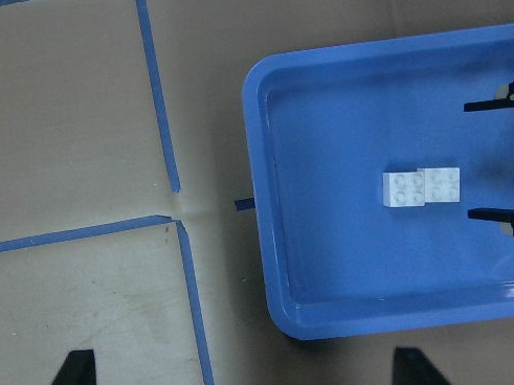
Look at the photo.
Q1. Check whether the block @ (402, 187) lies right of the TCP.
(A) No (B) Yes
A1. (B) Yes

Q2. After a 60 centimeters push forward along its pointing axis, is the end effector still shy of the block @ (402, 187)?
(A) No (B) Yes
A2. (A) No

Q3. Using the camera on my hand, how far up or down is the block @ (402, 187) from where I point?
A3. Up: 1.7 centimeters.

